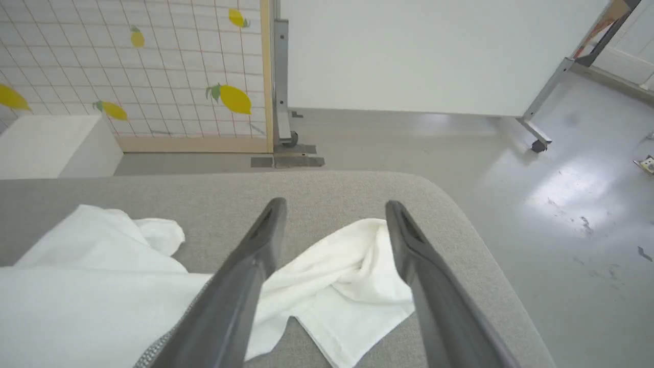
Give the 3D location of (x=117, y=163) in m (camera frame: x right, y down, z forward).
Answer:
(-0.644, -0.058, 0.757)

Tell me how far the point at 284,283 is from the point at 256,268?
0.165 meters

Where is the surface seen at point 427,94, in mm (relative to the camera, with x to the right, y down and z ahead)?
(404, -351, 1008)

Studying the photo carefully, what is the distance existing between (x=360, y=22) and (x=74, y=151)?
0.855 meters

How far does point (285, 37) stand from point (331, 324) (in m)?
0.789

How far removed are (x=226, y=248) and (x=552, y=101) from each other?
82.43 inches

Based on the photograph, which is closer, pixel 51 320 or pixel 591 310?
pixel 51 320

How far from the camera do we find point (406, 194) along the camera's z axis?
1.186 feet

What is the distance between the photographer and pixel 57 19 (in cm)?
50.8

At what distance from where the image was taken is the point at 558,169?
1111 mm

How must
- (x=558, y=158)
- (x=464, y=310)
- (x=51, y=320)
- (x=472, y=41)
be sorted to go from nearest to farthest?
1. (x=464, y=310)
2. (x=51, y=320)
3. (x=472, y=41)
4. (x=558, y=158)

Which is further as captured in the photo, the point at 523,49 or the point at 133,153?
the point at 523,49

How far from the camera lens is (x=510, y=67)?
0.964 m

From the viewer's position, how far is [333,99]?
0.963 meters

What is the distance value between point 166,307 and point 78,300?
0.062 m

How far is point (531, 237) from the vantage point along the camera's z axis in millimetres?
830

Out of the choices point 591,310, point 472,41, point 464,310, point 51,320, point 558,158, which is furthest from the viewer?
point 558,158

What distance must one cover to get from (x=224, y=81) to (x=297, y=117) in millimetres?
408

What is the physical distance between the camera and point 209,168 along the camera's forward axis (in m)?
0.793

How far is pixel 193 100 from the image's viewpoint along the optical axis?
69.7 cm

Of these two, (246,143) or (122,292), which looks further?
(246,143)

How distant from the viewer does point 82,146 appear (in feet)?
1.999

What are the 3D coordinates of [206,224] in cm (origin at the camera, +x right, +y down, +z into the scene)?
(-12.8, 4.5, 26.7)
